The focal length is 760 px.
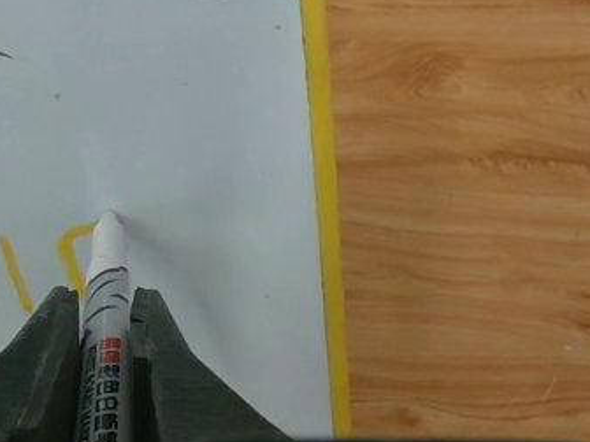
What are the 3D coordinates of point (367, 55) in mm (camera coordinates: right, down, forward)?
(38, -93, 437)

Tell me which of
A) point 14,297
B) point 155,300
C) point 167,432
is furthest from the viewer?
point 14,297

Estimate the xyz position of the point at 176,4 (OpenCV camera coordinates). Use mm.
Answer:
(-28, -51, 174)

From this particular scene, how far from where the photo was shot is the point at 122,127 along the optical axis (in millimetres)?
184

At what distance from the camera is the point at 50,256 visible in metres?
0.20

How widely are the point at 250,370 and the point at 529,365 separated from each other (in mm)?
193

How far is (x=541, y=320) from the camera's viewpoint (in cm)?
38.2

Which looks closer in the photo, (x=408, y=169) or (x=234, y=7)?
(x=234, y=7)

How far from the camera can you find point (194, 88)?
0.602ft

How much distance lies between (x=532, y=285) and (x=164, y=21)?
26.7cm

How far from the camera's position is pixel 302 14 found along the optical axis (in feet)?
0.58

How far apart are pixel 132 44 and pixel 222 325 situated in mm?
82

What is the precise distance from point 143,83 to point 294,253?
0.06 meters

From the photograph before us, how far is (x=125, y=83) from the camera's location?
0.18m

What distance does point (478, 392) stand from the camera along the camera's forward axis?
366 millimetres

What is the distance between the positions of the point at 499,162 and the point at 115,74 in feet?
0.91

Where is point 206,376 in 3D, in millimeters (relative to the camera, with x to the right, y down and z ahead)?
(-12, 21, 100)

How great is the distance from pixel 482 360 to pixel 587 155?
126 millimetres

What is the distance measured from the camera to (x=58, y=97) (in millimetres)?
176

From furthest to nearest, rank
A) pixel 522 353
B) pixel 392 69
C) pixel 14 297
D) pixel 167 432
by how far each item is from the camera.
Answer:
pixel 392 69, pixel 522 353, pixel 14 297, pixel 167 432

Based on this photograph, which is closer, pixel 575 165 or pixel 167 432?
pixel 167 432

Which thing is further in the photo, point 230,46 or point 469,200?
point 469,200

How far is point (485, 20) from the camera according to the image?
451 mm
